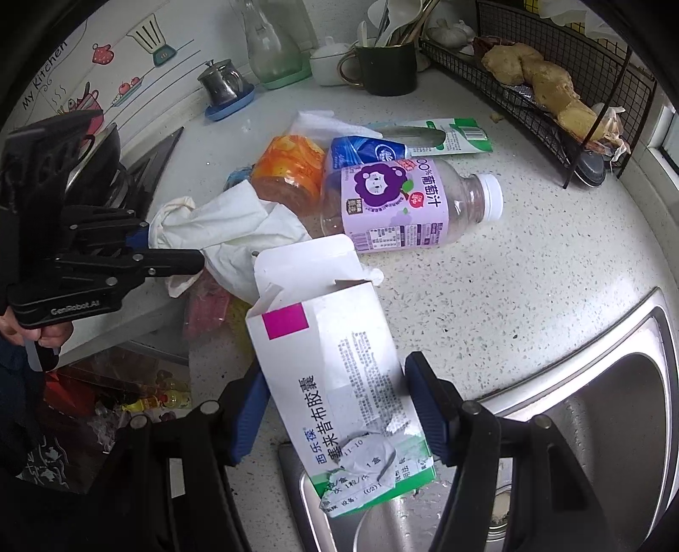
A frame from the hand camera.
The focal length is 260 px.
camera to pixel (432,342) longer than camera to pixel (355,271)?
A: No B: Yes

B

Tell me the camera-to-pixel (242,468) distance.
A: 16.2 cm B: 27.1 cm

A

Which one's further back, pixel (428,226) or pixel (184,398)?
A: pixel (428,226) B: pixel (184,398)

B

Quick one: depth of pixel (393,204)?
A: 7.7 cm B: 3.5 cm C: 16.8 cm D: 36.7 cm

C

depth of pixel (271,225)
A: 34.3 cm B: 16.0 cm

B

